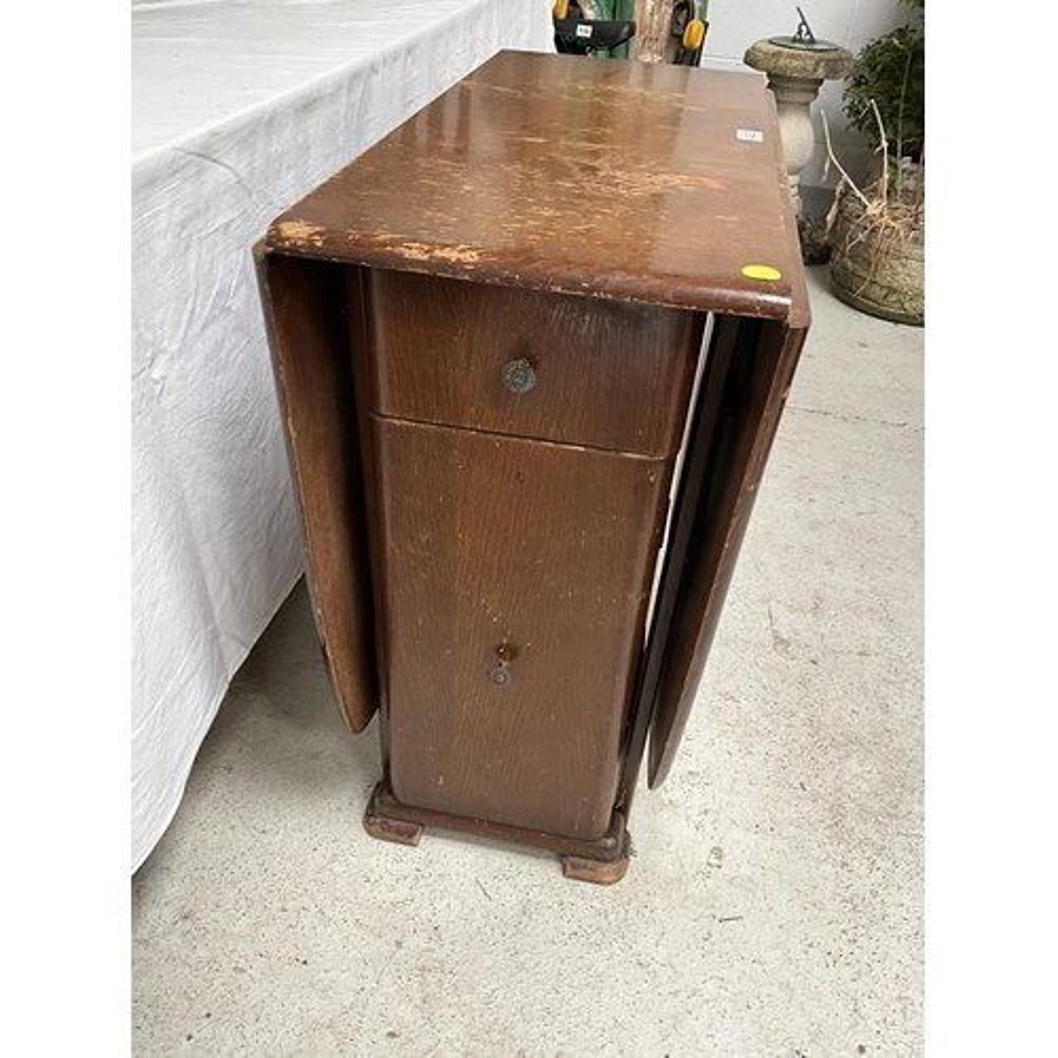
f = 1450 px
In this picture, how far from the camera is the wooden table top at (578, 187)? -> 123cm
